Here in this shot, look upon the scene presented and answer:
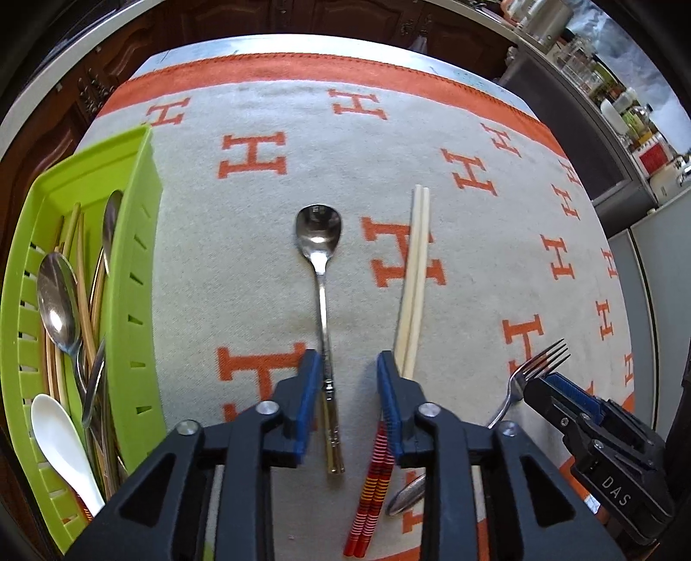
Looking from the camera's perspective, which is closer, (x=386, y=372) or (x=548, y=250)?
(x=386, y=372)

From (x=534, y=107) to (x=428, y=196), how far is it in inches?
31.52

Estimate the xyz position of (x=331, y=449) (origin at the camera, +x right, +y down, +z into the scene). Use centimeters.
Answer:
(-0.7, 7.9, 11.7)

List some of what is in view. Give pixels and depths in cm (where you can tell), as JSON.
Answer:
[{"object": "green basket", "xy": [134, 268], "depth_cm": 9.9}, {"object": "white ceramic spoon", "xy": [61, 440]}, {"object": "steel spoon", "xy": [320, 276], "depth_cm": 14.1}]

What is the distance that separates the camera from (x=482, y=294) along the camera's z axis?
0.161m

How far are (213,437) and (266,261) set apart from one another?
95 mm

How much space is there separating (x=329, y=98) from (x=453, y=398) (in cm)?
25.2

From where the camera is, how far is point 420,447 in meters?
0.066

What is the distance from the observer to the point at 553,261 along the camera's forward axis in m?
0.192

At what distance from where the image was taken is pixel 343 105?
189 millimetres

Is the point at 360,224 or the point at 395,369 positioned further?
the point at 360,224

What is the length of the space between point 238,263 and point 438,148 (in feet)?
0.610

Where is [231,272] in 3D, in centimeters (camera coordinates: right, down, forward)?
(-6.0, -1.1, 13.3)

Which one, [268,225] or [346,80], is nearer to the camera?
[268,225]

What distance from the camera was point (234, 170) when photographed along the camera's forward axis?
0.494 ft

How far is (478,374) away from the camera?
0.145m

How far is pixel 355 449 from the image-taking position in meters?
0.120

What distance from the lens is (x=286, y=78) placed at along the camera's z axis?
19.0cm
